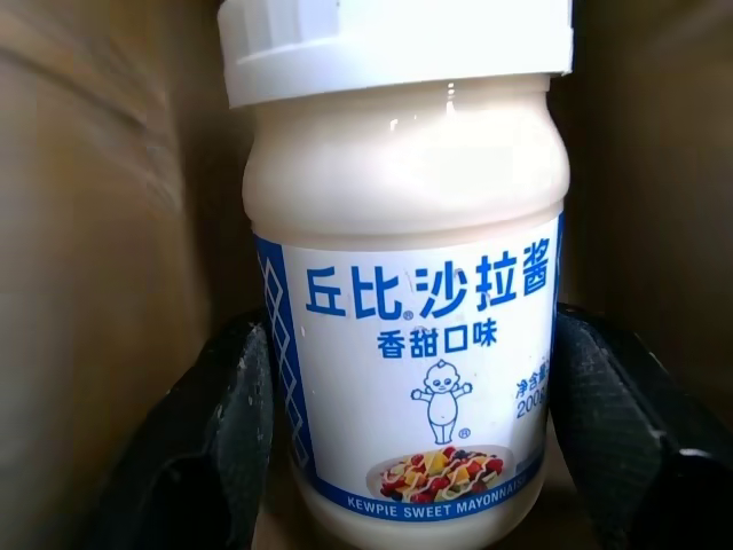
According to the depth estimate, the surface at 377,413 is 2.9 inches from the camera.
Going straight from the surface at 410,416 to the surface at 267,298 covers 1.3 inches.
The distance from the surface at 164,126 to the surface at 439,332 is 2.7 inches.
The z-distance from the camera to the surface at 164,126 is 3.6 inches.
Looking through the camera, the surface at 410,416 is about 2.8 inches away.
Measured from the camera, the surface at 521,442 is 3.1 inches away.
